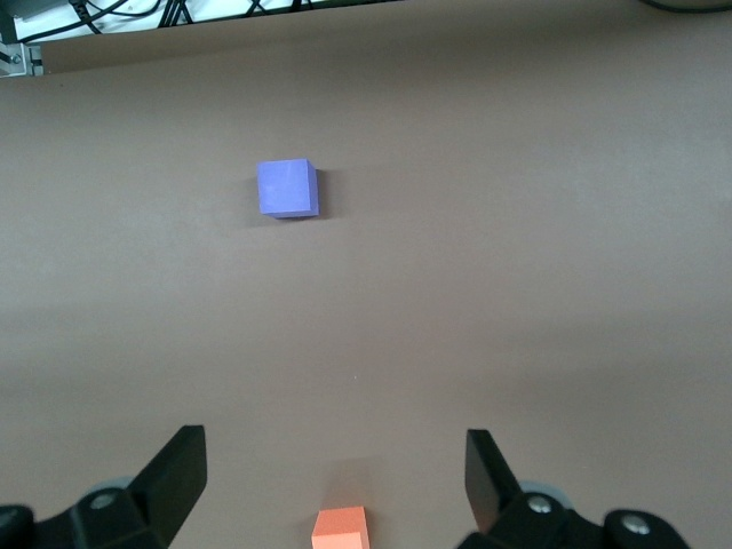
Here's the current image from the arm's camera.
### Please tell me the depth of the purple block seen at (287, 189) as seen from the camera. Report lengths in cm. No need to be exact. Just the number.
51

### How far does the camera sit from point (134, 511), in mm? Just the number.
105

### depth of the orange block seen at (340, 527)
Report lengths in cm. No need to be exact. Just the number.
55

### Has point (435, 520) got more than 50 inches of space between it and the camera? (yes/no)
No

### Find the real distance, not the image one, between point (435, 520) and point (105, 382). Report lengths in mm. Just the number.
483

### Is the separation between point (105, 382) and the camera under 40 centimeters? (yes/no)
No

